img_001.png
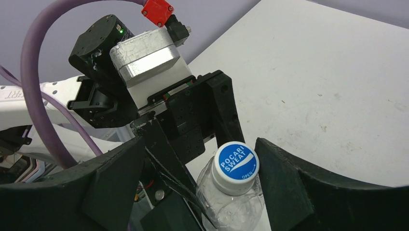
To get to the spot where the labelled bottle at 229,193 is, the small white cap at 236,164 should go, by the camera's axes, 0.3 cm to the left, 2.3 cm down and 1.2 cm forward.
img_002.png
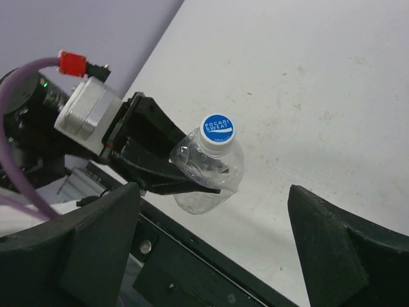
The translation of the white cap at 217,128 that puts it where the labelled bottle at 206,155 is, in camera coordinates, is 1.0 cm to the left, 2.1 cm down and 2.2 cm forward.
